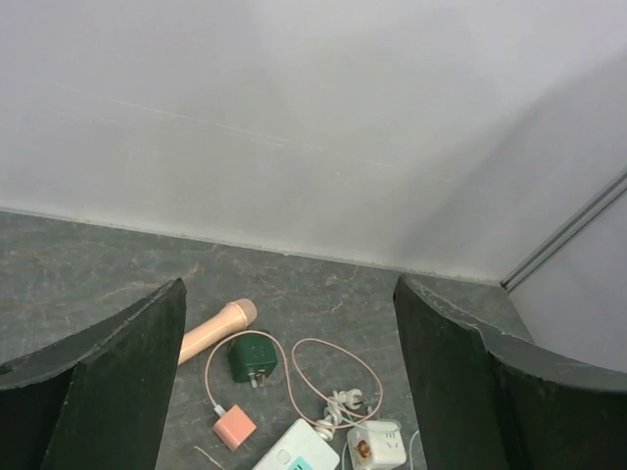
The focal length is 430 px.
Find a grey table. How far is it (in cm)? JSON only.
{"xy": [72, 264], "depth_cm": 66.7}
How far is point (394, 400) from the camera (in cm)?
71.0
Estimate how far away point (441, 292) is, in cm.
95.9
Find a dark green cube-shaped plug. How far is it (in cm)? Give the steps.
Location: (249, 358)
Edges: (229, 365), (276, 354)
Size in pixels = √((276 - 229)² + (365 - 354)²) = 48 px
Actual size ≈ 7.2 cm
Depth = focal length · actual size / size in pixels = 430 · 7.2 / 48 = 64.5 cm
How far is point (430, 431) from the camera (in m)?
0.112
